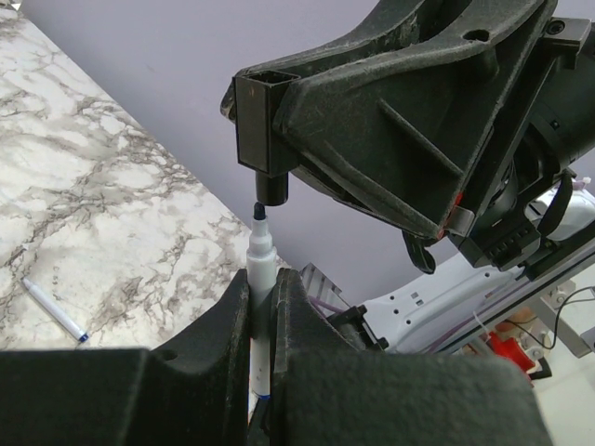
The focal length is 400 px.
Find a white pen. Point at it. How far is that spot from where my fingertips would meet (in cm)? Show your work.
Where the fingertips would meet: at (266, 278), depth ≈ 14.9 cm
White pen: at (40, 296), depth ≈ 38.1 cm
Forward = object depth − fingertip depth = 38.1 − 14.9 = 23.2 cm
Right of the fingertips ≈ -22.7 cm
Down from the fingertips ≈ 4.7 cm
Distance = √(forward² + right² + down²) = √(23.2² + (-22.7)² + 4.7²) = 32.8 cm
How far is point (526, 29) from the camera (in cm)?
13.9
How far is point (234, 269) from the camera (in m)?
0.647
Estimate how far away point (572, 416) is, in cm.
213.3
